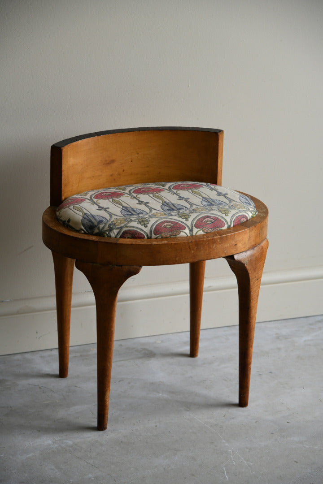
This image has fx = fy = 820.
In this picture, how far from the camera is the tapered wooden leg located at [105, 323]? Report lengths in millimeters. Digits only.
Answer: 1628
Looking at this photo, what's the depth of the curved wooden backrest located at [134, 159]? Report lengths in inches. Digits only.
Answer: 73.2
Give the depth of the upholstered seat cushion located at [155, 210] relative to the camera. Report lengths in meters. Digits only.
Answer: 1.638
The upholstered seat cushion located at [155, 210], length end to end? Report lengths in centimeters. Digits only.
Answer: 39.8
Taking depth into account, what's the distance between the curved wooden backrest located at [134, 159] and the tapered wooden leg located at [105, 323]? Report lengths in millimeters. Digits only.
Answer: 423
